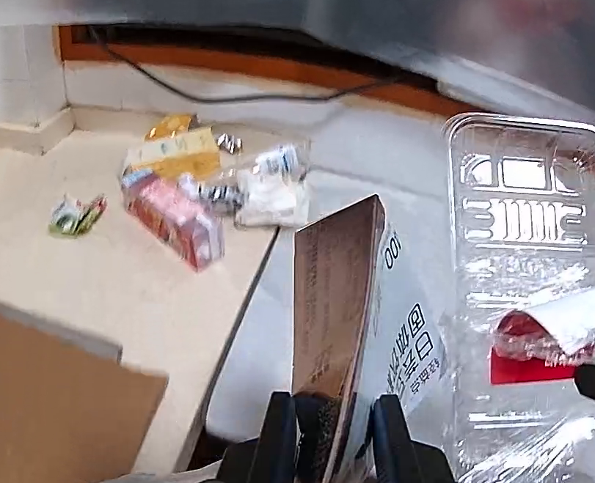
* **lens-to-surface at (478, 394) distance:** 17.5 cm
* **the surface at (152, 58) distance from the surface at (478, 394):** 57.5 cm
* **straight-line distance the surface at (160, 159) to the surface at (45, 189):** 17.1 cm
* **straight-line distance the surface at (106, 322) to the surface at (290, 127):** 34.6 cm
* **the surface at (290, 127) behind the surface at (197, 18) (depth):** 13.8 cm
